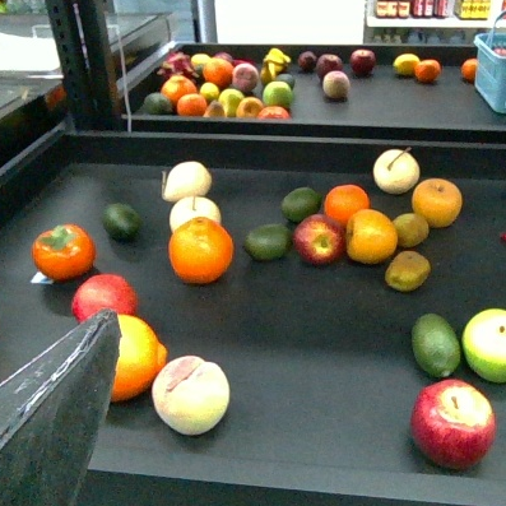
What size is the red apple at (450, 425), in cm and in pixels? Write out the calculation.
Physical span ≈ 8.1 cm
Endpoints: (424, 452), (482, 394)
Apparent span = √((482 - 424)² + (452 - 394)²) = 82 px
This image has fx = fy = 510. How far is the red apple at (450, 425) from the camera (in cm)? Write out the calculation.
Depth = focal length · physical span / apparent span = 510 · 8.1 / 82 = 50.4 cm
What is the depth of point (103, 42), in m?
1.104
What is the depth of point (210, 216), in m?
0.831
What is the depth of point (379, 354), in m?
0.641
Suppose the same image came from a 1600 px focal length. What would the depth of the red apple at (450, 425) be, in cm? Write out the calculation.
Depth = focal length · physical span / apparent span = 1600 · 8.1 / 82 = 158.0 cm
